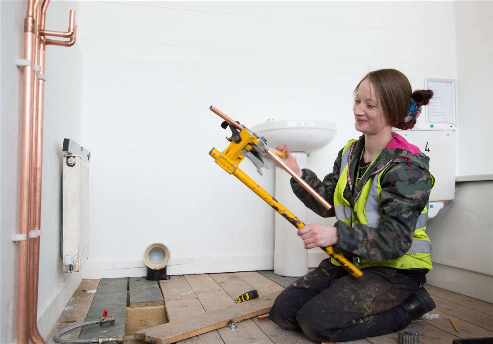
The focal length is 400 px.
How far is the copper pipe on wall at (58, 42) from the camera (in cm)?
119.4
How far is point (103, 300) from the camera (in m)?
1.709
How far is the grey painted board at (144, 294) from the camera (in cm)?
196.5
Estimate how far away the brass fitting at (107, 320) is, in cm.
144.9
